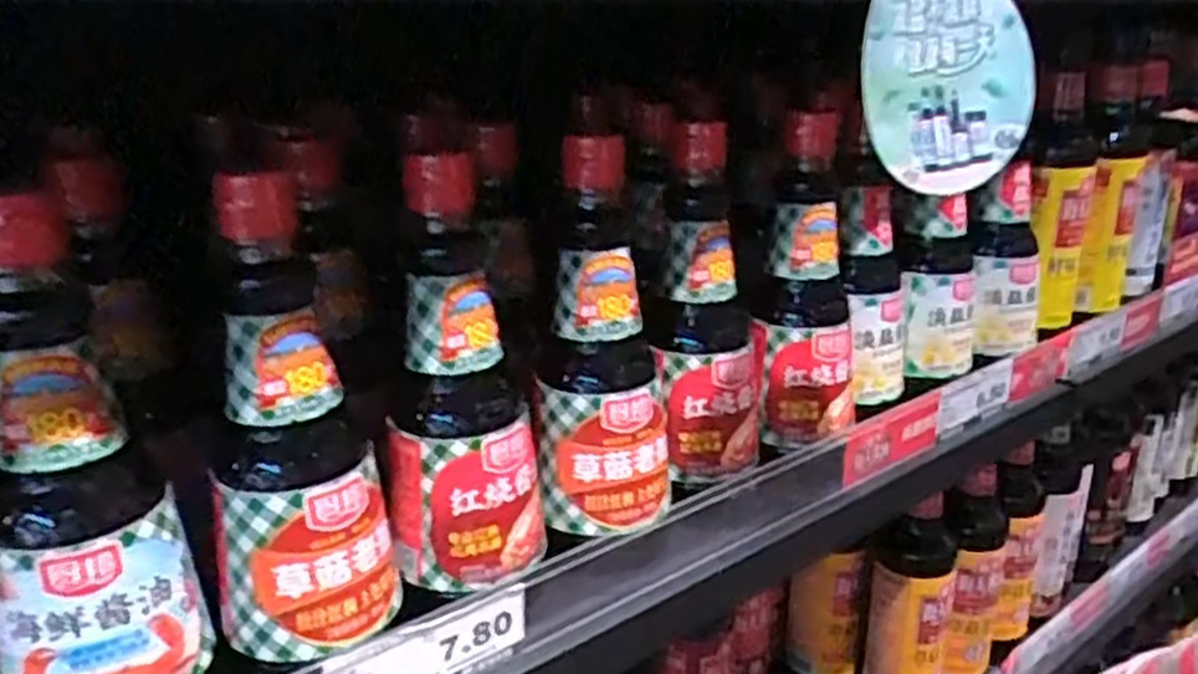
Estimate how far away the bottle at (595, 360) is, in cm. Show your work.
Opposite edges: (580, 132), (605, 535)
Actual span ~ 20.2 cm
Span in the image = sqrt((605 - 580)**2 + (535 - 132)**2) = 404 px
Focal length ~ 900 px
Depth = focal length * actual span / span in the image = 900 * 20.2 / 404 = 45.0 cm
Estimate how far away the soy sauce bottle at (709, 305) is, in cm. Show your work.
Opposite edges: (677, 123), (719, 482)
Actual span ~ 19.8 cm
Span in the image = sqrt((719 - 677)**2 + (482 - 123)**2) = 361 px
Depth = focal length * actual span / span in the image = 900 * 19.8 / 361 = 49.4 cm
